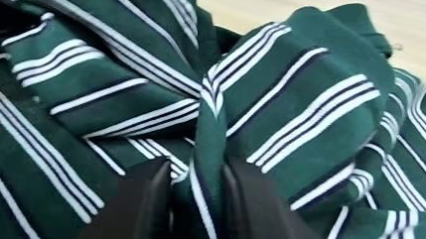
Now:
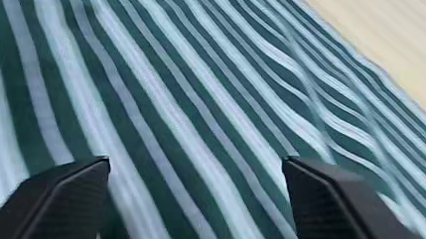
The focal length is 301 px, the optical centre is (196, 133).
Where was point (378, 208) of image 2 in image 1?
on the gripper
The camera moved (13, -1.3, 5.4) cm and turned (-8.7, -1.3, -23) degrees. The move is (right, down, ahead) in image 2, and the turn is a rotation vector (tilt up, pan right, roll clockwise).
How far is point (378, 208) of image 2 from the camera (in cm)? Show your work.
In image 1: it moves with the camera, so can't triangulate
Depth by eye ≈ 6.3 cm
